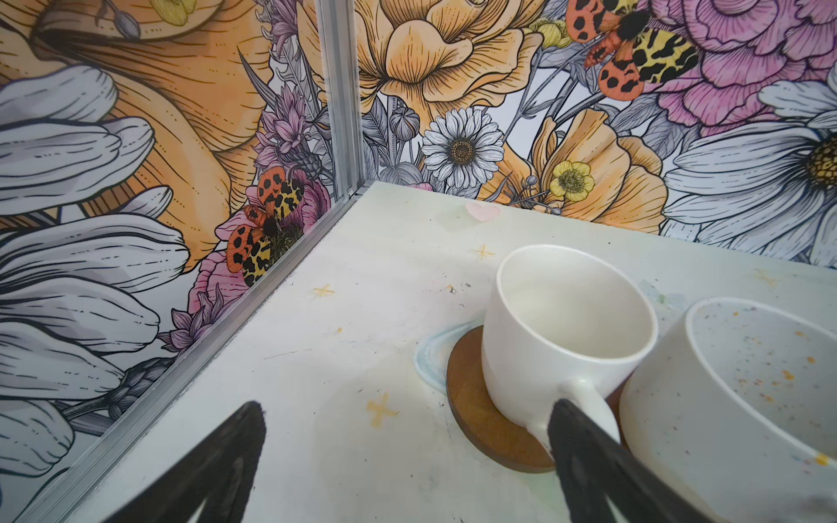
the dark brown coaster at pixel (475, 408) lateral side vs the fingertips:
right
camera depth of the white cup (metres):
0.21
the dark brown coaster forward offset from fingertips along the approach axis (metres):
0.08
